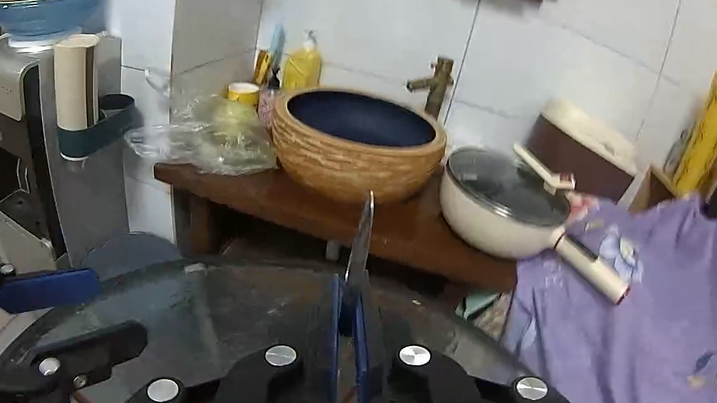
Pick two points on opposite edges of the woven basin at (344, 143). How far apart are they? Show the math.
Physical span ≈ 35.2 cm
Opposite edges: (272, 131), (439, 164)
Apparent span = √((439 - 272)² + (164 - 131)²) = 170 px
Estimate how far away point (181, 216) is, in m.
0.937
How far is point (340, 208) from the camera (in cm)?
76.8
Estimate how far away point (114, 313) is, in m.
0.433
